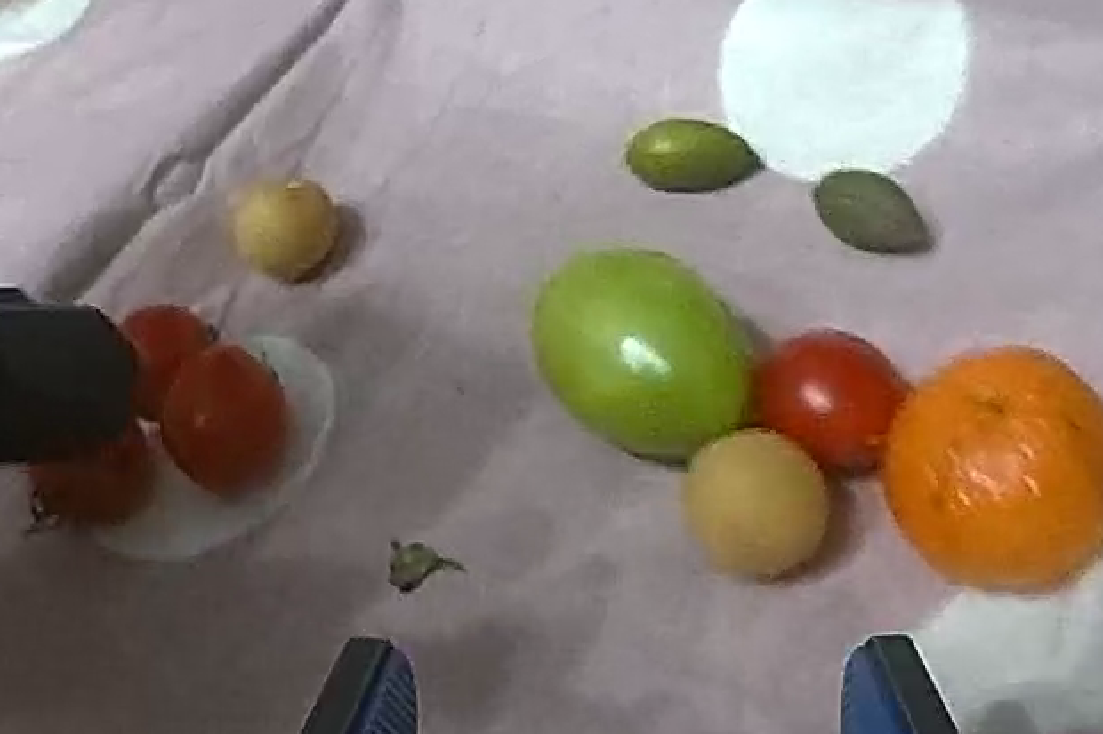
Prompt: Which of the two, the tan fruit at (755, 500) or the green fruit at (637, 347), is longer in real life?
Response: The green fruit.

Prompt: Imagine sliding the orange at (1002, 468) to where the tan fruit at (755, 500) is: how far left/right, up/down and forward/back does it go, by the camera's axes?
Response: Left 4.0 centimeters; down 0.7 centimeters; forward 2.0 centimeters.

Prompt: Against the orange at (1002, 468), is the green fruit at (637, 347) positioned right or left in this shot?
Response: Left.

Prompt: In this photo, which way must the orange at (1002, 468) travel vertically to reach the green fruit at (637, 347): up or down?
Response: Up.

